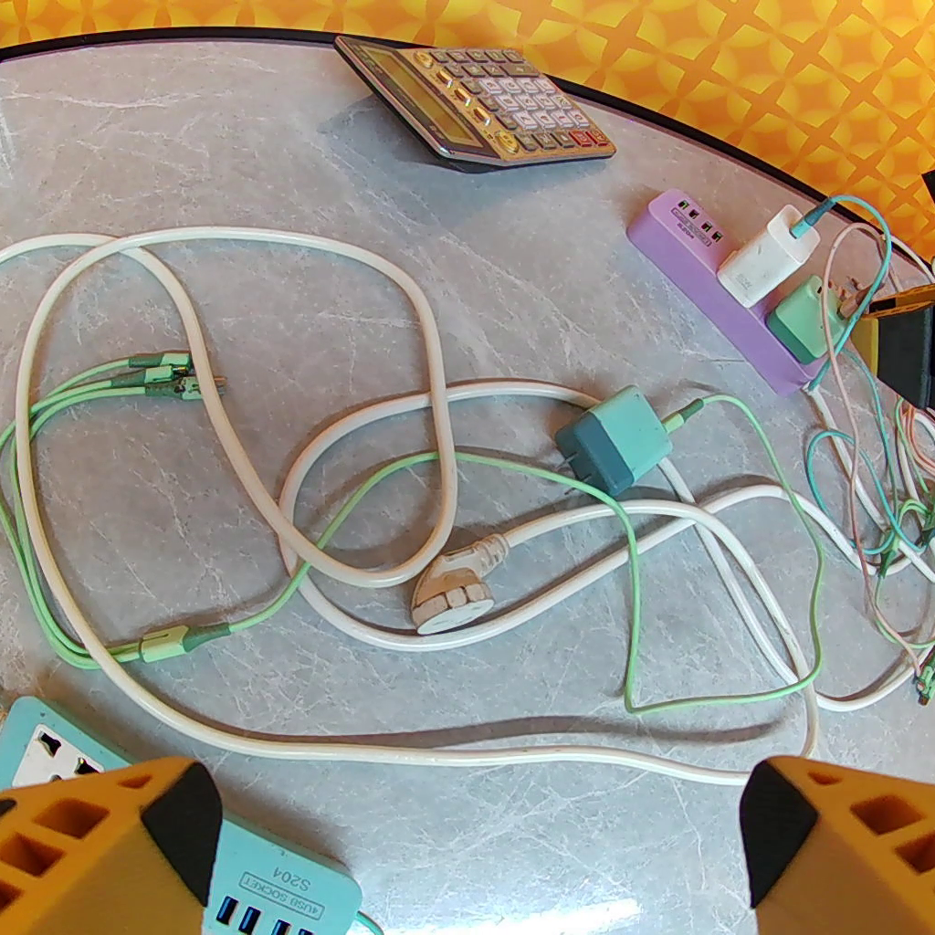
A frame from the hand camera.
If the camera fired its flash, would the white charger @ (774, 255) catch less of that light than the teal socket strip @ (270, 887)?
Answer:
yes
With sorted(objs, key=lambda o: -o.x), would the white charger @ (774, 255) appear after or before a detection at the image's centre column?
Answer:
before
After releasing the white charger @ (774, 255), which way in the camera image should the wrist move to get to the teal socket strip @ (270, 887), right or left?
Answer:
left
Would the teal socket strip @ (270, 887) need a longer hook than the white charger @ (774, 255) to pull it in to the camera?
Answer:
no
